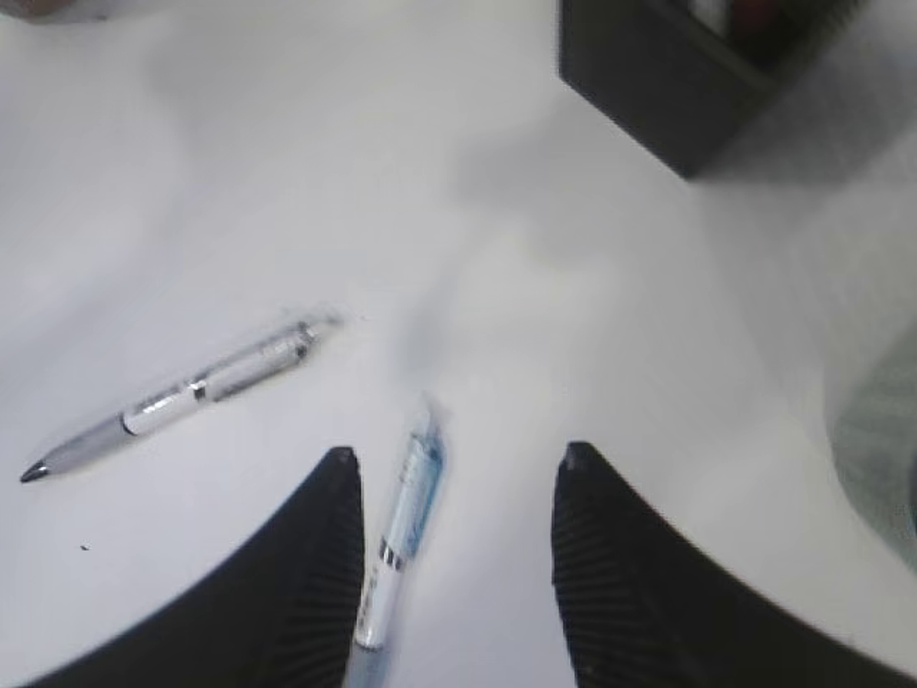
Query: How far must the end effector move forward until its tips are level with the pen seen at x=421, y=469?
a. 0.12 metres
b. 0.06 metres
Result: a.
Query: Please state the horizontal and vertical adjustment that aligns the gripper's axis with the pen seen at x=421, y=469.
a. 0.01 metres left, 0.09 metres up
b. 0.01 metres left, 0.09 metres down
Result: b.
